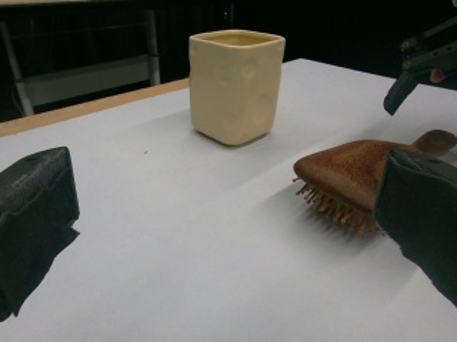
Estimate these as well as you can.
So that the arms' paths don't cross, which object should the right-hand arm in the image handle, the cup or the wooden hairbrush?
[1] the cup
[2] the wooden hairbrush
2
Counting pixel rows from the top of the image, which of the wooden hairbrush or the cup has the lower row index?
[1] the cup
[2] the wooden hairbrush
1
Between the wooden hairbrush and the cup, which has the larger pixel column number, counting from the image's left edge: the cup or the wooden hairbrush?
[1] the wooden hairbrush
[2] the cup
1
